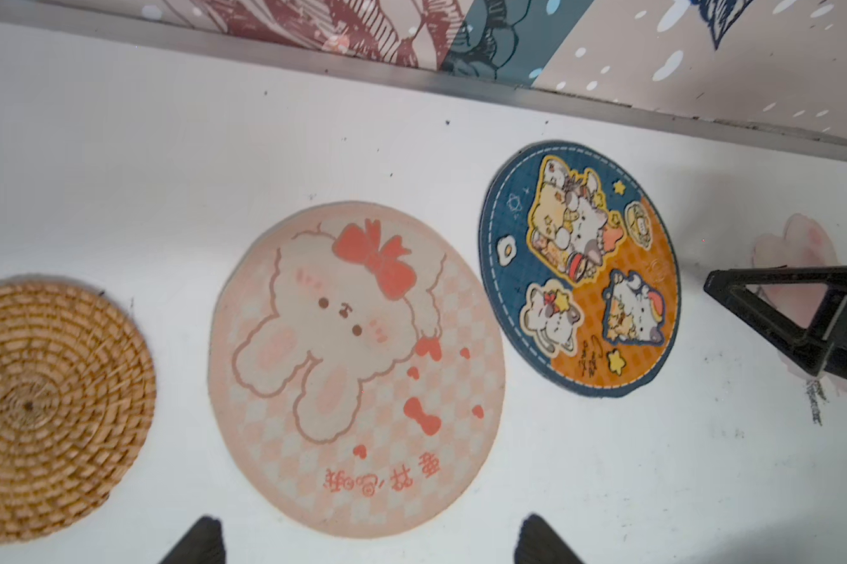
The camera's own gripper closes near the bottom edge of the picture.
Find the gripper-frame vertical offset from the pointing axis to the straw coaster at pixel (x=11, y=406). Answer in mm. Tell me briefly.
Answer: Move the gripper 43 mm down.
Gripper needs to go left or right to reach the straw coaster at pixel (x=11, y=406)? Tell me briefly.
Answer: The straw coaster at pixel (x=11, y=406)? left.
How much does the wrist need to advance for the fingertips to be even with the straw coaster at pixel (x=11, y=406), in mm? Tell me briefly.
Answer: 88 mm forward.
